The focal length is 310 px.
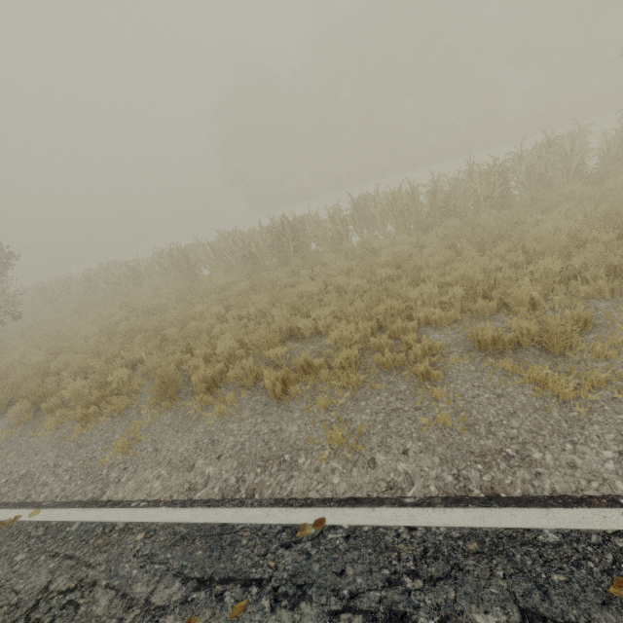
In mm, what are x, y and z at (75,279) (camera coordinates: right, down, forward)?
(-15855, -2125, 20922)

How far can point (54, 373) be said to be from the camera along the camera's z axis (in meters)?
9.05

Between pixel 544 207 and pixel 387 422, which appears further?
pixel 544 207

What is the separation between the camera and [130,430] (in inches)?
209

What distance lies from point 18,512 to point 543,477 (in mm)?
6497

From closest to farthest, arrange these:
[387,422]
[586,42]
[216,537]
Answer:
[216,537]
[387,422]
[586,42]

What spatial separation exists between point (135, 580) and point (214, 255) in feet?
41.2

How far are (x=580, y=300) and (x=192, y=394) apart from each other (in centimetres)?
691

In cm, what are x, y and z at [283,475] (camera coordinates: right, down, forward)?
(-33, 196, 373)

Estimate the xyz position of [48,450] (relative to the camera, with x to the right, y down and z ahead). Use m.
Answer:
(-4.89, 2.57, 5.78)

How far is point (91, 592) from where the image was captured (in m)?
2.99

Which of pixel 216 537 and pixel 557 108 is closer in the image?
pixel 216 537

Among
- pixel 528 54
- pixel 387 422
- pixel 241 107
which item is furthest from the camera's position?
pixel 241 107

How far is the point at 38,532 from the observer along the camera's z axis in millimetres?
3883

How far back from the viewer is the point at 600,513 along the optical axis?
94.9 inches

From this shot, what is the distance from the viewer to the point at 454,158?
28797mm

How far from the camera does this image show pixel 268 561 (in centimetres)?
279

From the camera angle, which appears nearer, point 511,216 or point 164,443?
point 164,443

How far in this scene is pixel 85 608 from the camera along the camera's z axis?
2.87 metres

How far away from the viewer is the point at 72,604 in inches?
116
